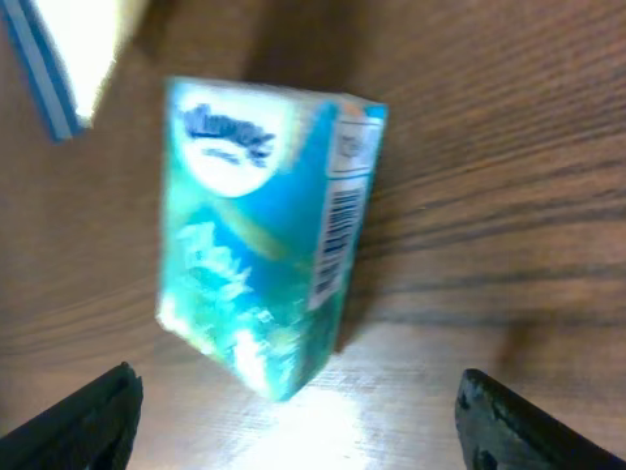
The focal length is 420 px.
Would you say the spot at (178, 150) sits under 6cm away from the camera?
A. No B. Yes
A. No
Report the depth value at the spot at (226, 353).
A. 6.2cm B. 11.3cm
B. 11.3cm
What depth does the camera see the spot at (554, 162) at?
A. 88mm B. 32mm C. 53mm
A. 88mm
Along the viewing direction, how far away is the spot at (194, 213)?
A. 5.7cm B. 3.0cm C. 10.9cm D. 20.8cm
C. 10.9cm
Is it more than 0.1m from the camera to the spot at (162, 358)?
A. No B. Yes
B. Yes
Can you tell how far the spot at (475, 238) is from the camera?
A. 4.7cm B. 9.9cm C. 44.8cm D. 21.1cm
B. 9.9cm
